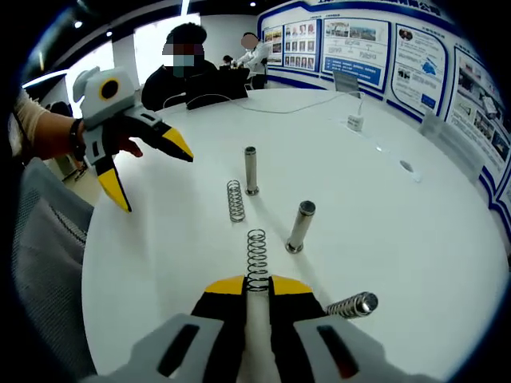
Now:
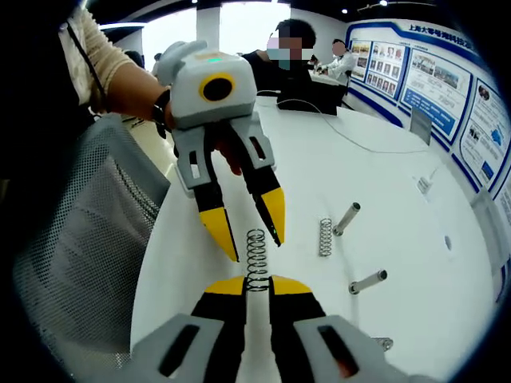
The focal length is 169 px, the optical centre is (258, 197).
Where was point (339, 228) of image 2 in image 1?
[250, 186]
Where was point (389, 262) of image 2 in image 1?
[334, 202]
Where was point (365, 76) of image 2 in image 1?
[282, 60]
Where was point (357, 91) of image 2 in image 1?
[277, 76]
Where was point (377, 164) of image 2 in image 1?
[294, 121]
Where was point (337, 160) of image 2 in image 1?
[246, 130]
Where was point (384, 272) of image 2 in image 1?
[308, 203]
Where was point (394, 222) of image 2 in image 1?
[326, 163]
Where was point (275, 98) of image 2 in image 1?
[185, 103]
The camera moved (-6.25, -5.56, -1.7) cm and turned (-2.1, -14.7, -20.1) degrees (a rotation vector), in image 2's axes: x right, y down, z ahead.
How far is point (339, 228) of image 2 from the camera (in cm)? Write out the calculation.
Same point in image 1: (250, 186)
Lens distortion: too large to triangulate
Depth ≈ 20.2 cm
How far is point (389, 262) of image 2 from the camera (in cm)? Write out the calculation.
Same point in image 1: (334, 202)
Lens distortion: too large to triangulate
Depth ≈ 17.9 cm
